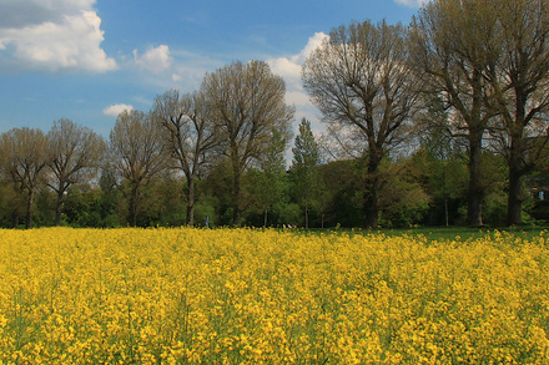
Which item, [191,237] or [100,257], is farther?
[191,237]

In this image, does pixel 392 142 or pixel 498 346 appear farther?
pixel 392 142

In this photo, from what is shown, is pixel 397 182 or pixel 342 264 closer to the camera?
pixel 342 264

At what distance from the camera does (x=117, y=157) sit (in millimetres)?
59993

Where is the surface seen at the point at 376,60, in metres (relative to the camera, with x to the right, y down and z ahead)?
(5.81, -7.26, 36.94)

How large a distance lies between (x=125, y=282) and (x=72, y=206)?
66792 millimetres

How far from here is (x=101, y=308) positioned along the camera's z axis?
18.5 ft

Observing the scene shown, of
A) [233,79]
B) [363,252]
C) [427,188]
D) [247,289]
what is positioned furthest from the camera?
[427,188]

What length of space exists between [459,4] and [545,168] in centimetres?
948

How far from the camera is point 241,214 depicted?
5092cm

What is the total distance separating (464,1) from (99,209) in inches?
1973

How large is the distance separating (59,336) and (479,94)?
1162 inches

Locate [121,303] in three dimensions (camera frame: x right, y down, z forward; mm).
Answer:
(-1436, 1123, 5567)

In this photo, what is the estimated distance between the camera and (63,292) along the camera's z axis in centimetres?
677

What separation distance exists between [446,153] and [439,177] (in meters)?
24.5

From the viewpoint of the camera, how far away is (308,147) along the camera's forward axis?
59497 millimetres

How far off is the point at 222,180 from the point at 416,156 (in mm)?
14971

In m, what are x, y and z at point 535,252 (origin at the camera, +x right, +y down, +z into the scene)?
(5.19, 1.40, 13.21)

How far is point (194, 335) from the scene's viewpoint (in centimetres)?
446

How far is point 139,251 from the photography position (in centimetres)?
1373

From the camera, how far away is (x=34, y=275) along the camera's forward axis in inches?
324

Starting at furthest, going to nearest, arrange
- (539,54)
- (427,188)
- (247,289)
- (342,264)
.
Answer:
(427,188)
(539,54)
(342,264)
(247,289)

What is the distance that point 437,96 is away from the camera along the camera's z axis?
32.7m
